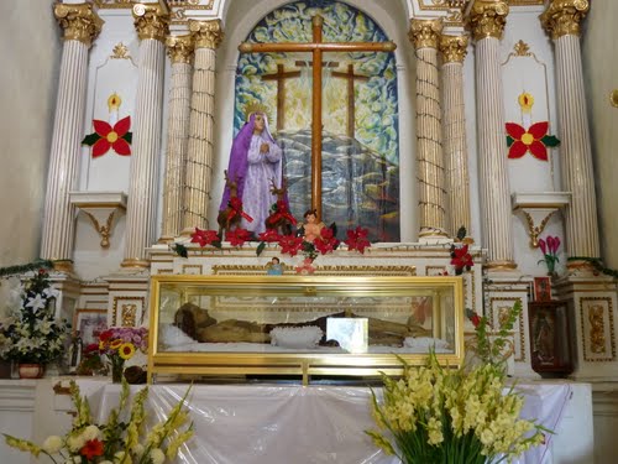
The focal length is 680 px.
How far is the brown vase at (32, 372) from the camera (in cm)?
732.0
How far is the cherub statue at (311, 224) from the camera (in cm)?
743.8
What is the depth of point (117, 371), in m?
4.91
